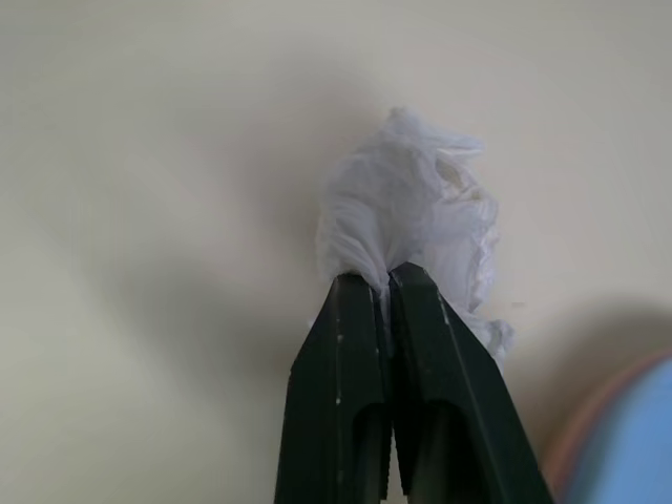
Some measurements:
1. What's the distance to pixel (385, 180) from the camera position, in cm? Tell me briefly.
Pixel (385, 180) appears at a camera distance of 9.4cm.
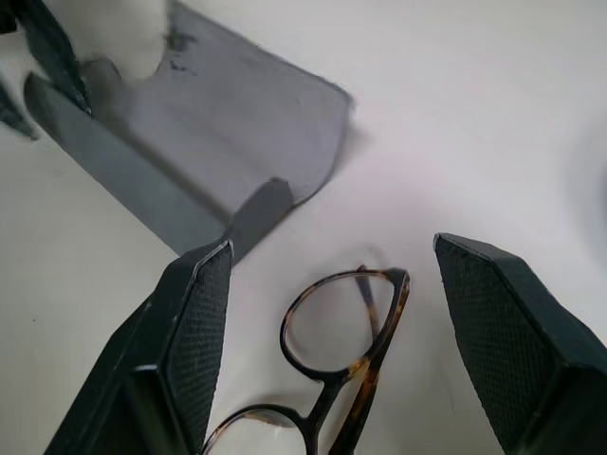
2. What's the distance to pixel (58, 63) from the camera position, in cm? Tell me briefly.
Pixel (58, 63) appears at a camera distance of 21.1cm.
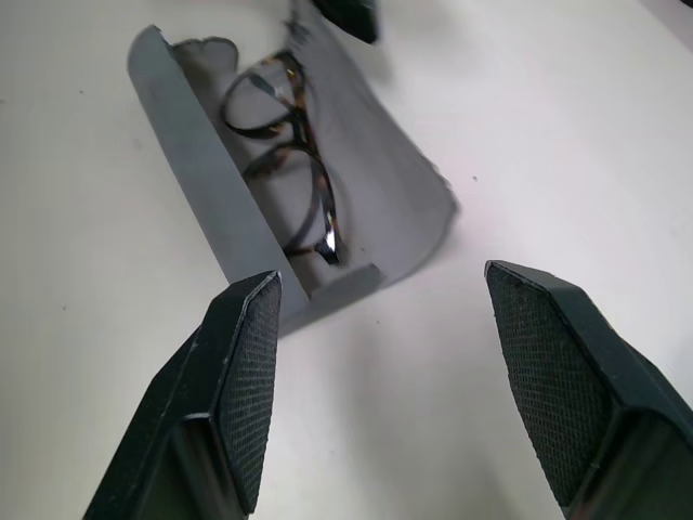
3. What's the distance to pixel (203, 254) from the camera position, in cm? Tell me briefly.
Pixel (203, 254) appears at a camera distance of 19.3cm.
